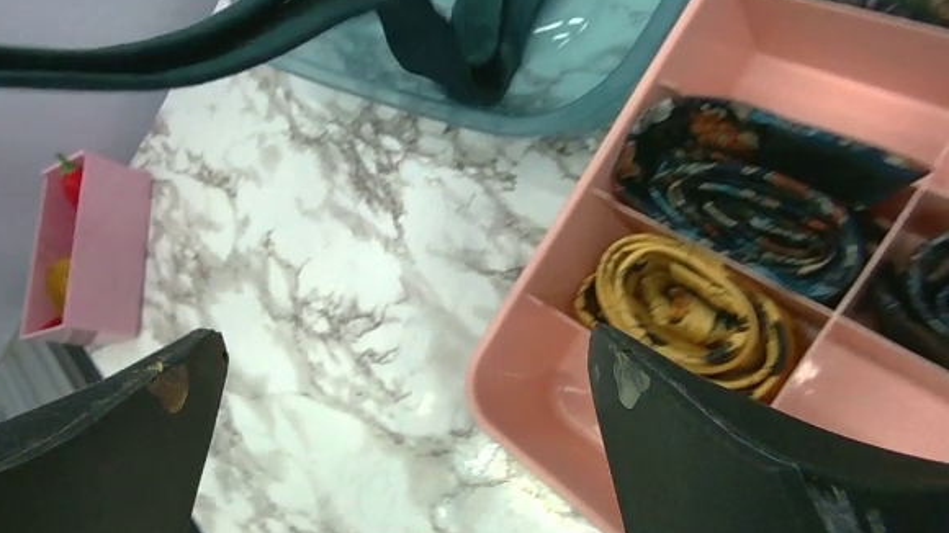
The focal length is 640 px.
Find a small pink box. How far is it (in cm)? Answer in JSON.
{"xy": [103, 234], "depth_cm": 59.2}
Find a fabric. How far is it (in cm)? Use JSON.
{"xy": [761, 187], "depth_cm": 27.8}
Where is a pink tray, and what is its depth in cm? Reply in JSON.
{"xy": [848, 71], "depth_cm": 31.3}
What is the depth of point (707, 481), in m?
0.086
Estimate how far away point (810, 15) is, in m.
0.289
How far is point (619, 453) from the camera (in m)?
0.126
